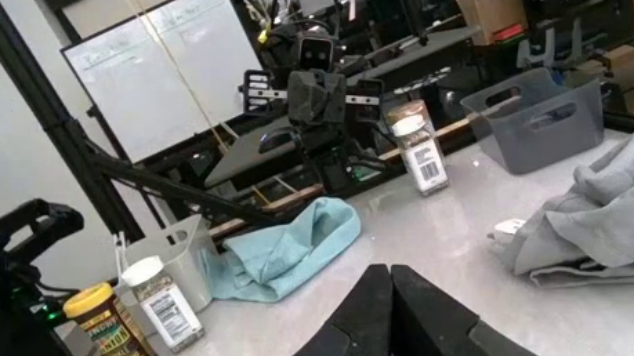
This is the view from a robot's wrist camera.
(1) Need to know if the spot at (518, 17) is further from the camera than the spot at (261, 313). (yes/no)
Solution: yes
(2) Work out how far the spot at (134, 180) is from the camera's viewpoint. Report lengths in cm. Roughly is fine. Digits only.
Solution: 75
(3) How far is the spot at (401, 225) from where the picture was taken? Report lengths in cm. Roughly is fine. Digits only.
Solution: 58
(4) From where the camera is, is the spot at (573, 344) the more distant one compared to the spot at (493, 348)? (yes/no)
Solution: yes
(5) What is the distance between the spot at (598, 289) and the spot at (518, 17), measured point to point? Report lengths in cm. Roughly is fine. Digits only.
Solution: 229
(6) Looking at this photo, what's the depth of the spot at (598, 289)? Report lengths in cm. Roughly is fine. Digits only.
Solution: 32
